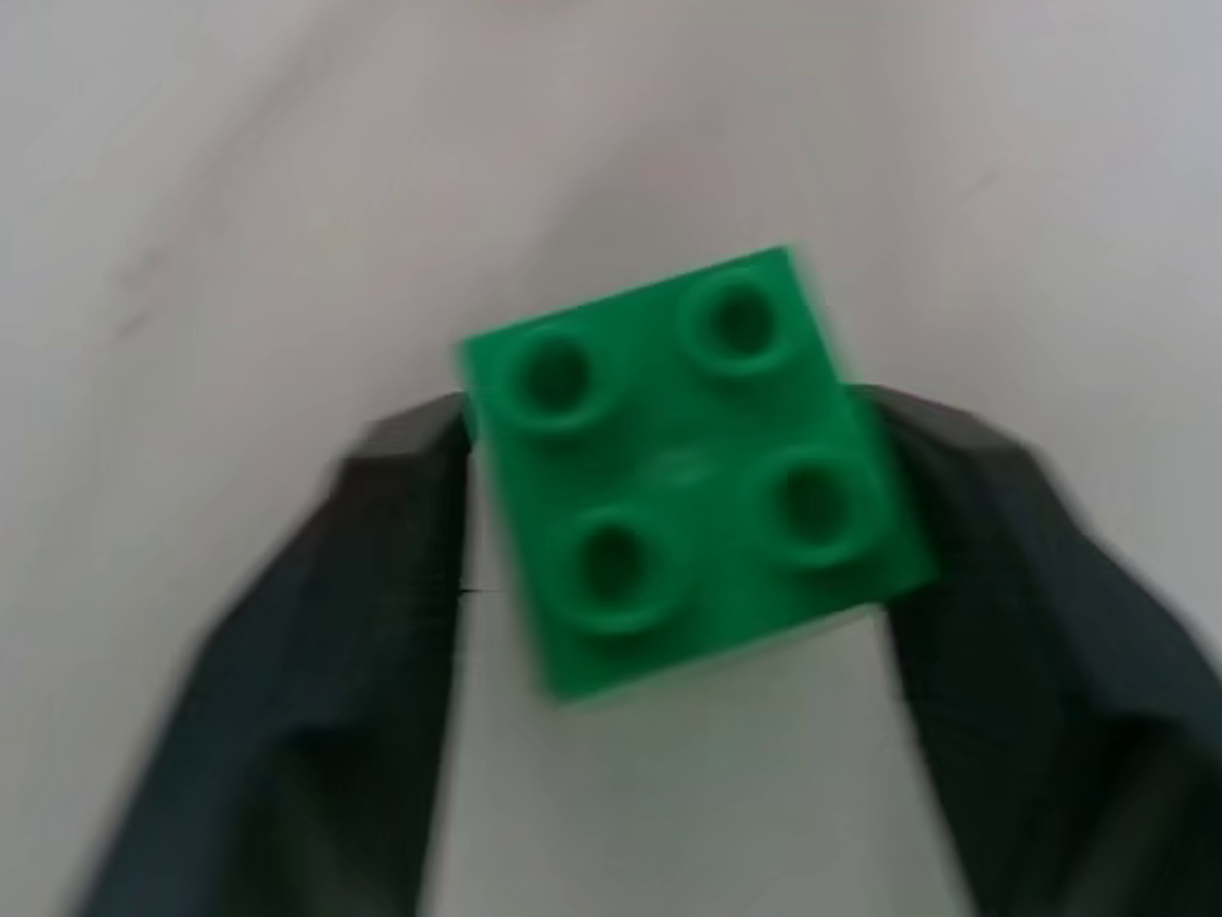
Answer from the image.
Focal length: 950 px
Query: Determine the physical width of the green block located at (700, 493). (in cm)
Result: To fit around the green block located at (700, 493), the fingers should spread 3.5 centimetres.
Query: What is the depth value of the green block located at (700, 493)? (in cm)
Result: The range from the camera to the green block located at (700, 493) is 8.8 centimetres.
